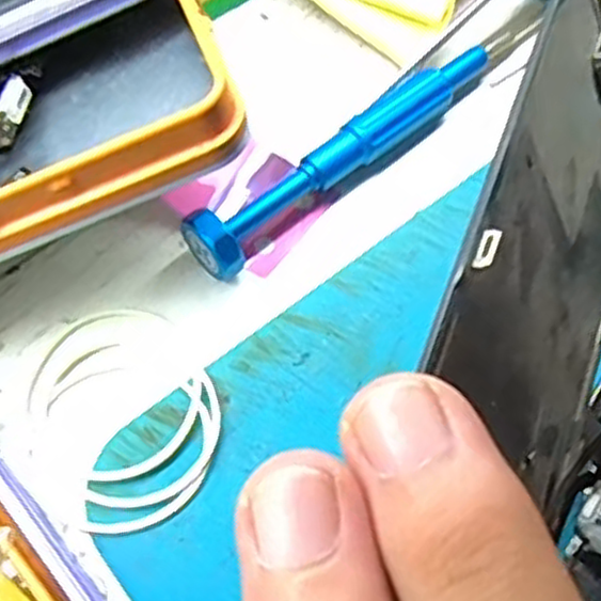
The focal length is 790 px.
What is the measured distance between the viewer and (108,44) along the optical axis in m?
0.18

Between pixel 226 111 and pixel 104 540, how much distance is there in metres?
0.09

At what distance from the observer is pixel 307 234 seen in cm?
19.3

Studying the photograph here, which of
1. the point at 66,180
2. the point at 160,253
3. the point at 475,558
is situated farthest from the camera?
the point at 160,253

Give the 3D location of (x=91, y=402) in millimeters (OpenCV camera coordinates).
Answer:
(-46, 23, 173)

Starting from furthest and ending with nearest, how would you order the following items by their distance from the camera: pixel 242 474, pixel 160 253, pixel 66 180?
pixel 160 253 → pixel 242 474 → pixel 66 180

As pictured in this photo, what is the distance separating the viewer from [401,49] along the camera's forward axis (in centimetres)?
21.2

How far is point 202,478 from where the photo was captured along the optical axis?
0.17 meters

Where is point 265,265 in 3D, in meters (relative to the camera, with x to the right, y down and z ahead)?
(-0.008, -0.008, 0.190)

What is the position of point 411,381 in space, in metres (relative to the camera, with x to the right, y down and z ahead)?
(0.013, 0.009, 0.091)

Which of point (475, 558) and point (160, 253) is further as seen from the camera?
point (160, 253)

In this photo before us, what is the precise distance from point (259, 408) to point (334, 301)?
1.22 inches

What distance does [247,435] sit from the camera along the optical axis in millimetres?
169

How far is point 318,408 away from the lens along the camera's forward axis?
0.17m

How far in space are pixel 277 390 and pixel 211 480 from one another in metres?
0.02

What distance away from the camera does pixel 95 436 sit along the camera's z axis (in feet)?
0.56

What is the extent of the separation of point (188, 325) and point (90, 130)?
4.7 cm

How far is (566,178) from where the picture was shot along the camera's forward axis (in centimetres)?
14.6

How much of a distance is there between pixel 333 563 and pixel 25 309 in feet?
0.41

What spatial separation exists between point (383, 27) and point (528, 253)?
4.19 inches

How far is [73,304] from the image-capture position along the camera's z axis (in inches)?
7.31

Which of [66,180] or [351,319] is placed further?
[351,319]

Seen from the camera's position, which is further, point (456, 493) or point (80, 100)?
point (80, 100)
